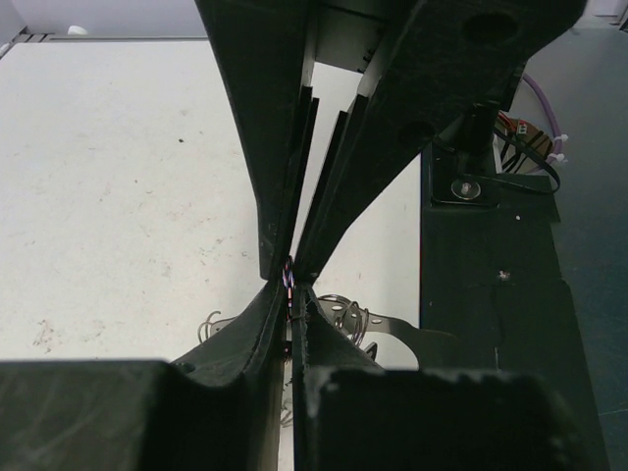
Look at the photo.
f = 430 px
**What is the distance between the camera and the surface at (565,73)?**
57.4 centimeters

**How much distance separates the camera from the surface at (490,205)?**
44.5 centimeters

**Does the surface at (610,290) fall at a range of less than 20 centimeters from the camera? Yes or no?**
no

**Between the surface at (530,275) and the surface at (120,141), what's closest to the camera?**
the surface at (530,275)

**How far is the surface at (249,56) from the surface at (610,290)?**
41.9 centimeters

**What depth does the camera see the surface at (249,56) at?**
8.2 centimeters

